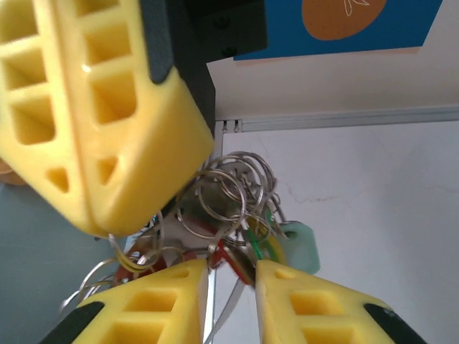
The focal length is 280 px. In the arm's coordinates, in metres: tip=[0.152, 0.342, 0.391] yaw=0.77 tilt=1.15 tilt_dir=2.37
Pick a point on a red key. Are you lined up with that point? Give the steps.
Red key: pixel (237, 260)
Going straight down, the gripper lands at: (234, 282)
Offset right in the image ~ 0.001 m
Offset up in the image ~ 0.007 m
Image right, in the arm's axes = (cos(yaw), sin(yaw)) = (cos(0.77), sin(0.77)) = (0.718, 0.696)
Image up, in the arm's axes = (-sin(yaw), cos(yaw)) = (-0.696, 0.718)
Move = offset right * image right + offset up * image up = 0.001 * (0.718, 0.696) + 0.007 * (-0.696, 0.718) = (-0.004, 0.006) m
Goal = tip + move = (0.152, 0.342) + (-0.004, 0.006) = (0.148, 0.348) m
Length of the move = sqrt((-0.004)**2 + 0.006**2) = 0.007 m
Lined up (within 0.02 m)? 0.007 < 0.02, so yes
